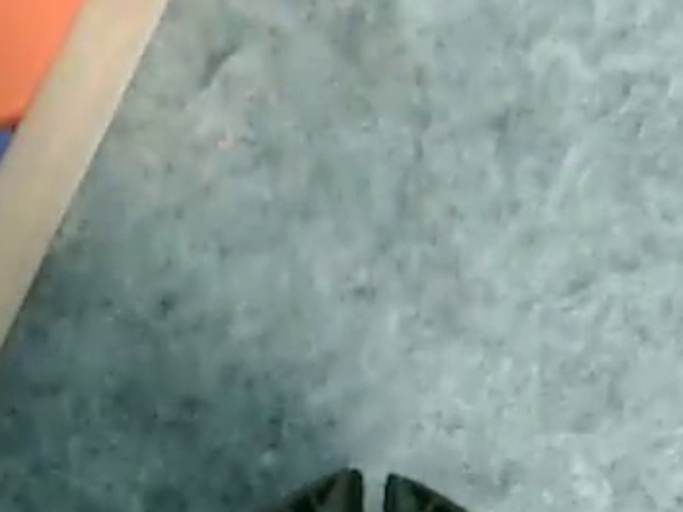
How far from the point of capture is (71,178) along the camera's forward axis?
15.6cm

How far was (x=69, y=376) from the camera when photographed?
5.88 inches

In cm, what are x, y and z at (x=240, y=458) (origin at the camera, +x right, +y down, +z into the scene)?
(-1.7, 3.3, 14.4)

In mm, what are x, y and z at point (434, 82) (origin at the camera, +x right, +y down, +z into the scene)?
(18, -33, 169)

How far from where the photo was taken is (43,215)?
151 mm

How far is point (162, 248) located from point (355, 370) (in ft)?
0.131

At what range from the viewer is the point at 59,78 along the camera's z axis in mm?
157

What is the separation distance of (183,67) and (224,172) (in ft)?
0.072

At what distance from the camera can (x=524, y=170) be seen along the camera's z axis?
16.3 cm

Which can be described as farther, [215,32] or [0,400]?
[215,32]

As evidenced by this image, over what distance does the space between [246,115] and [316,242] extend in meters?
0.027

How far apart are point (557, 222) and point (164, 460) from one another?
80 millimetres

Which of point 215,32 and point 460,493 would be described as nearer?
point 460,493

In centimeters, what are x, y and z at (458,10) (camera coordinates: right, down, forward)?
(2.3, -4.7, 17.4)

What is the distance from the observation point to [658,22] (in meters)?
0.174

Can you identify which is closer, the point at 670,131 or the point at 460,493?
the point at 460,493

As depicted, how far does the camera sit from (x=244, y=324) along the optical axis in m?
0.153

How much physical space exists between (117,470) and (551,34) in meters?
0.113

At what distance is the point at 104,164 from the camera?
6.39 inches

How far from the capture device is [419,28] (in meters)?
0.172
